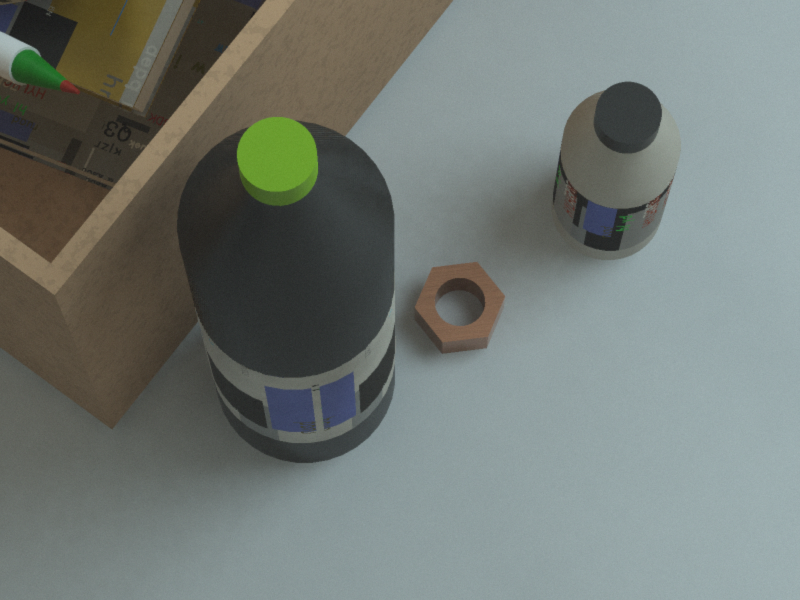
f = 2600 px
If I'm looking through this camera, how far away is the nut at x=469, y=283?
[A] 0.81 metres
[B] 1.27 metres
B
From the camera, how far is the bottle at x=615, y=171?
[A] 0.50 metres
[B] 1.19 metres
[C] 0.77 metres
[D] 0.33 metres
B
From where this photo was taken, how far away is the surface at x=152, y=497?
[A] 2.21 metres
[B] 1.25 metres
B
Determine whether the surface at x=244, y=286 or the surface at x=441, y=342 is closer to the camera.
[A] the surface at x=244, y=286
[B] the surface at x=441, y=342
A
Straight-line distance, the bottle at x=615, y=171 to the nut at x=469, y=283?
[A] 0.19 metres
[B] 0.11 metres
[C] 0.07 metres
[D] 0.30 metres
B
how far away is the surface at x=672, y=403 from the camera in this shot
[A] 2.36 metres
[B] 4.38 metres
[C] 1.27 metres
C
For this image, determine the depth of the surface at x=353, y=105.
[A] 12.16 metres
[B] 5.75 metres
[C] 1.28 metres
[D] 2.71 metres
C
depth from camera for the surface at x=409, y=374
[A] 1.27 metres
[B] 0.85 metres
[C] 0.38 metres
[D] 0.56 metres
A
